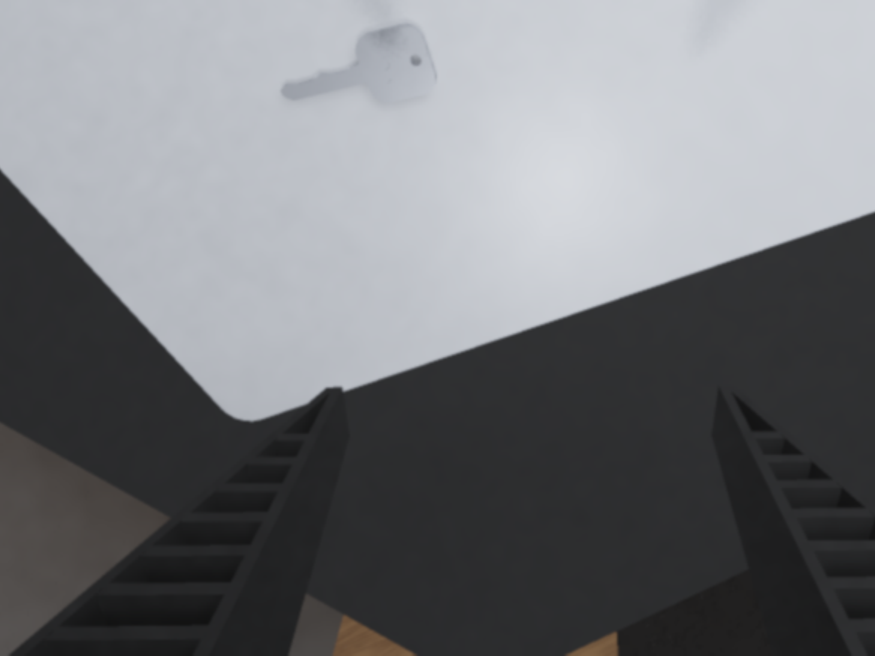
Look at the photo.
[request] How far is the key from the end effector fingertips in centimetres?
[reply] The fingertips are 14.4cm from the key.
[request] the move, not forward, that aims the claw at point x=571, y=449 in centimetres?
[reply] Slide 1.9cm to the right and 13.0cm down.
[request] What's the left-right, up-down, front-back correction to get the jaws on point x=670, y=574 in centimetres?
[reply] Go 7.9cm to the right, 23.2cm down and 15.0cm forward.
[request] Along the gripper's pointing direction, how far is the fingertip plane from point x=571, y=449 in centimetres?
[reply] 14.1cm ahead.
